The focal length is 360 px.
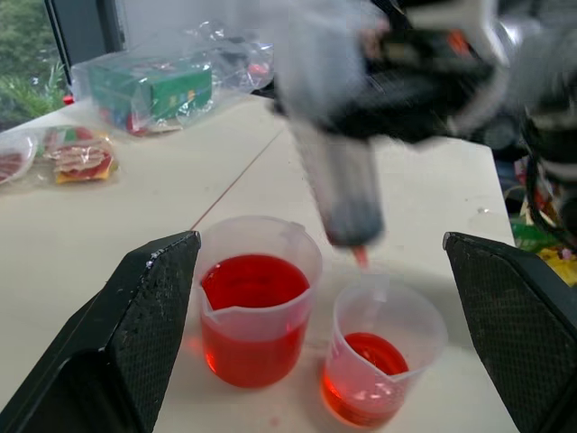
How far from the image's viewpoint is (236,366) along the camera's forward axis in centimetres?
25.4

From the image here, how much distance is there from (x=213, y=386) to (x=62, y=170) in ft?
1.12

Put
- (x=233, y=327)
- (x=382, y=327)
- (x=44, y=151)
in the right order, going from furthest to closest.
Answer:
(x=44, y=151) → (x=382, y=327) → (x=233, y=327)

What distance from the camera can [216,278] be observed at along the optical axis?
11.05 inches

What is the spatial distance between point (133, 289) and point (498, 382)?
7.7 centimetres

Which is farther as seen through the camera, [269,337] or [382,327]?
[382,327]

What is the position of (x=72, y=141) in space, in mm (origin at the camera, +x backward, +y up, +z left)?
(-472, 105, 292)

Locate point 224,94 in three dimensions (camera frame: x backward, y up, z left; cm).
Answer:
(-68.9, 24.3, 12.7)

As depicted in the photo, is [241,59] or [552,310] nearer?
[552,310]

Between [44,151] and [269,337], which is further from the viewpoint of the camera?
[44,151]

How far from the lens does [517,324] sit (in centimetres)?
7.0

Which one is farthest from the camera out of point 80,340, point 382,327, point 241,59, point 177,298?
point 241,59

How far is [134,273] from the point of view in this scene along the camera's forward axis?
7.0 cm

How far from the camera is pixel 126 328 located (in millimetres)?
61

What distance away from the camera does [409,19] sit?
18.4 cm

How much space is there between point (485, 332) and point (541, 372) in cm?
1.8

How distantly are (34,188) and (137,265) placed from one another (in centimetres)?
46.5

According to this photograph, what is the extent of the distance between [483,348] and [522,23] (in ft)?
0.63

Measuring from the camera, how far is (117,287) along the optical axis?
6.6cm

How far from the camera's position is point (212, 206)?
1.481 feet

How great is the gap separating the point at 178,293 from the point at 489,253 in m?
0.07

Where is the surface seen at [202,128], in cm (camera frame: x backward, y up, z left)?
(-61.5, 15.7, 15.1)

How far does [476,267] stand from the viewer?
84 millimetres
